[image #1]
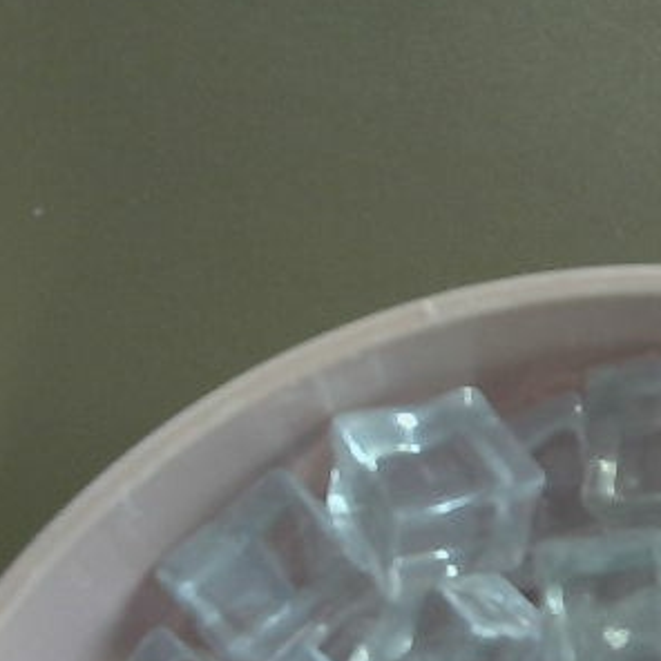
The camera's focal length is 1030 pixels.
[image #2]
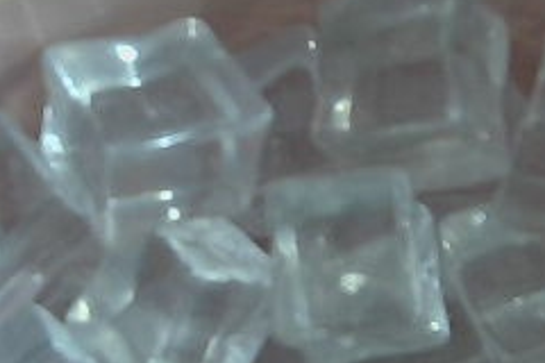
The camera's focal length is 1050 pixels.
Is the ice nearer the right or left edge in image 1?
right
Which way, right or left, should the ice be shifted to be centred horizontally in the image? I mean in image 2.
right
